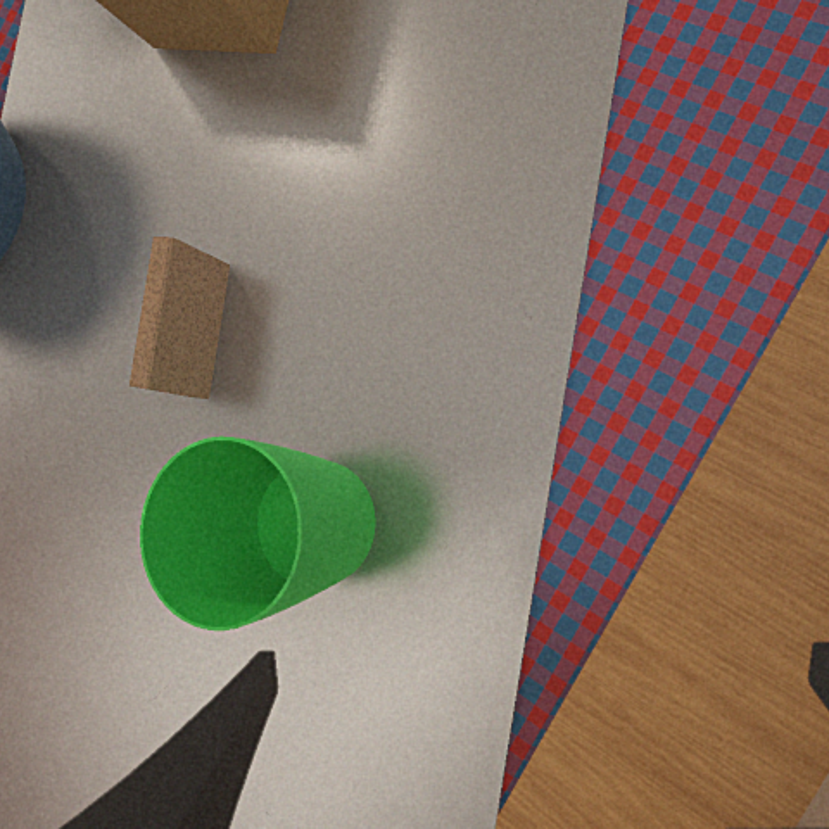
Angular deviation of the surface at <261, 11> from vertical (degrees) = 0
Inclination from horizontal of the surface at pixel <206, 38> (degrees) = 90
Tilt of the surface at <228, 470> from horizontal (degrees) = 85
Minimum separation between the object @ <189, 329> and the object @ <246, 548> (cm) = 4.0
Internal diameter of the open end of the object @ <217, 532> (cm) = 5.1
